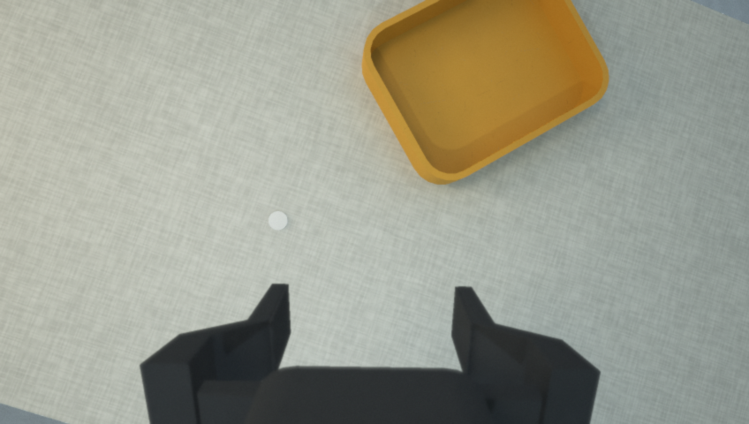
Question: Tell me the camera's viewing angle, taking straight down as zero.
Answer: 6°

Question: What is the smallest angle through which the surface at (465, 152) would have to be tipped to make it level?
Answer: 0°

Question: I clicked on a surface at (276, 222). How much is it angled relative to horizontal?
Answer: 0°

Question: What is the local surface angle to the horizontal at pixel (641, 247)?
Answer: 0°

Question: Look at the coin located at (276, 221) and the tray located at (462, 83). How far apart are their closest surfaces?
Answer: 0.149 m

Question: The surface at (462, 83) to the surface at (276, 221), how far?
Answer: 0.262 m

